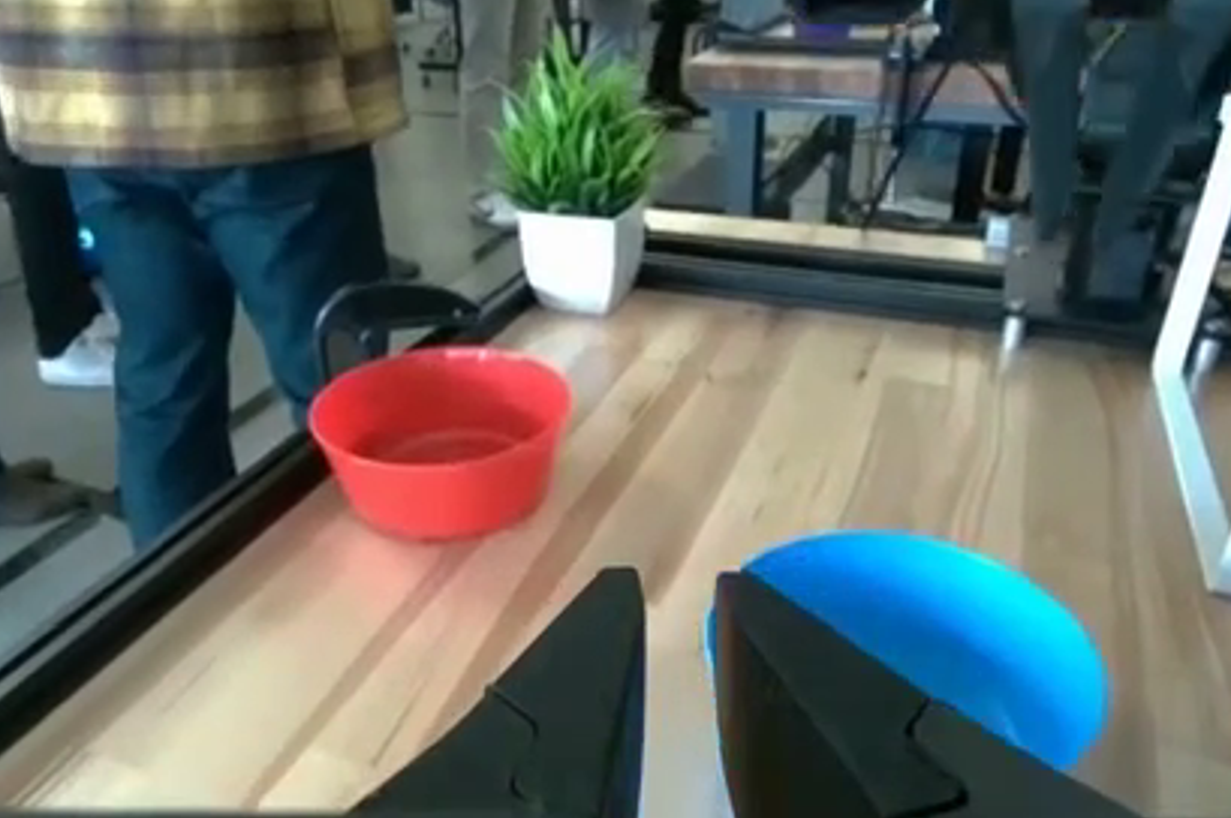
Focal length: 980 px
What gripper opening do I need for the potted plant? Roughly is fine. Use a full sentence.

From the image, the width of the potted plant is estimated at 10 centimeters.

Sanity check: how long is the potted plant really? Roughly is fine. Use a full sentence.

Measured along its longest side, the potted plant is about 16 centimeters.

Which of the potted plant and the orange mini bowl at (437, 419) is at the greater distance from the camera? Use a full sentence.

Of the potted plant and the orange mini bowl at (437, 419), the one with the larger depth is the potted plant.

